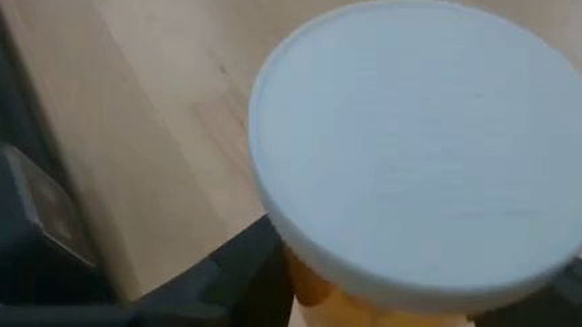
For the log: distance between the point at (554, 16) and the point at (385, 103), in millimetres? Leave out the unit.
320

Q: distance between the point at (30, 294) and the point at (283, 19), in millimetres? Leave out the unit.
211

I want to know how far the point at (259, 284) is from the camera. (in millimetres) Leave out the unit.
71

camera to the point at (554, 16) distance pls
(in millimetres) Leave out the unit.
293

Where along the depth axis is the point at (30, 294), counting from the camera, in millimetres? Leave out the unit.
148

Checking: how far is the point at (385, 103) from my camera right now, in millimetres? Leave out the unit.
50

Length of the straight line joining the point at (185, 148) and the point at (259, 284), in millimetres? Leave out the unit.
163

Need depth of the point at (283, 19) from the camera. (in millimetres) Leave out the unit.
285

